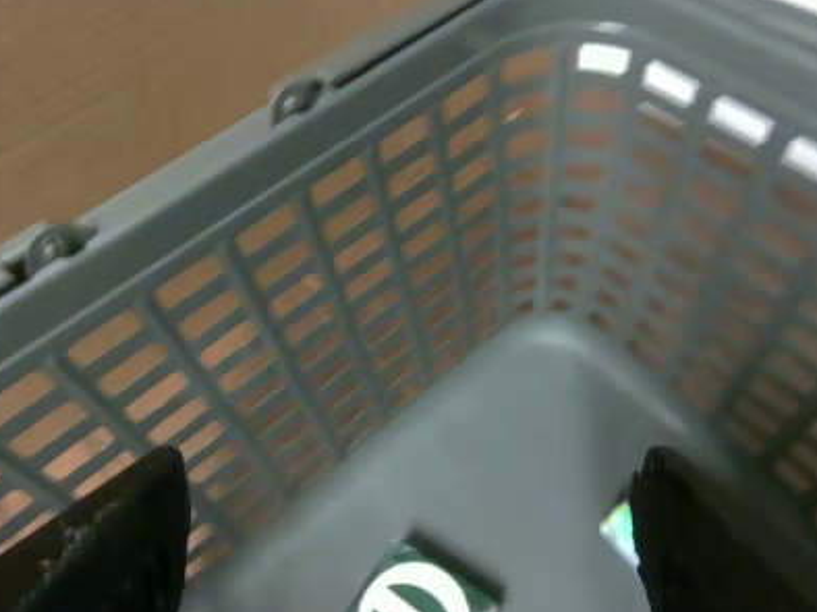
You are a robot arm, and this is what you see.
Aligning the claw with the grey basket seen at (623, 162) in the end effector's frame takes 4.3 inches to the right and 1.5 inches down.
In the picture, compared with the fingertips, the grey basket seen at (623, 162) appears higher.
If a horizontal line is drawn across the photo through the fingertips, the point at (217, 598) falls below it.
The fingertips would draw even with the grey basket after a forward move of 9.9 inches.
